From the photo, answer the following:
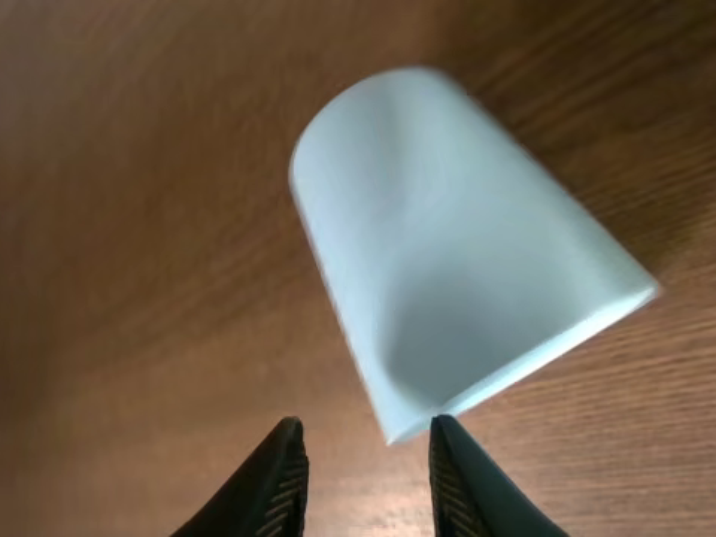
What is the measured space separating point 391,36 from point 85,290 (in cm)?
27.8

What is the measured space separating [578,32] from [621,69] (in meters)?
0.017

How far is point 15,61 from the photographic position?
1.215 ft

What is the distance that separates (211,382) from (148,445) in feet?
0.289

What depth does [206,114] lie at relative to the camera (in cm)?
24.5

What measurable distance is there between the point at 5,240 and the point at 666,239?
48.2 cm

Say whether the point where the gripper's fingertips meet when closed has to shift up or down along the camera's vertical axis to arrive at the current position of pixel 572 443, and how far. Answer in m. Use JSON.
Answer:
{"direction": "down", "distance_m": 0.023}

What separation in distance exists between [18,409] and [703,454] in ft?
1.684

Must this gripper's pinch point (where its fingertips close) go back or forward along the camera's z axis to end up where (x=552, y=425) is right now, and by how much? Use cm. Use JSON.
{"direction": "forward", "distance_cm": 6.2}

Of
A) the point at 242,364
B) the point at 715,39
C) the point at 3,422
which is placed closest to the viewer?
the point at 715,39

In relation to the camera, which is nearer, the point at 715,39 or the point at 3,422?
the point at 715,39

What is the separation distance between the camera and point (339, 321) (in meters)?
0.207

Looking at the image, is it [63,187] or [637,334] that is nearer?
[637,334]

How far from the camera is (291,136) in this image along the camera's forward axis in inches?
8.35

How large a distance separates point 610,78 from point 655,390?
9.2cm

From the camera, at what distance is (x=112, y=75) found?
0.960 ft

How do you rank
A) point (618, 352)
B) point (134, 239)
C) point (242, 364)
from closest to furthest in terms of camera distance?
point (618, 352), point (242, 364), point (134, 239)

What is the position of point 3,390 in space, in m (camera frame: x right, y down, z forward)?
(-0.332, 0.114, 0.460)

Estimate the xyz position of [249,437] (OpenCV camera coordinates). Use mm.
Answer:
(-55, 87, 250)

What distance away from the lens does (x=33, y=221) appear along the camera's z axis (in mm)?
380

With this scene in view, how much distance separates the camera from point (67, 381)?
1.226 ft

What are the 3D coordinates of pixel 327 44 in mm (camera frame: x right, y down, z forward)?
(-12, -91, 196)

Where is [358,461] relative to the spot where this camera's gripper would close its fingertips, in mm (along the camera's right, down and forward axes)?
(-2, 49, 113)

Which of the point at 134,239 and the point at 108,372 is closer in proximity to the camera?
the point at 134,239

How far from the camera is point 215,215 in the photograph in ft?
0.815

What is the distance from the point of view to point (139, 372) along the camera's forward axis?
310 millimetres

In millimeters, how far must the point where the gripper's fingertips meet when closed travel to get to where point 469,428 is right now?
92
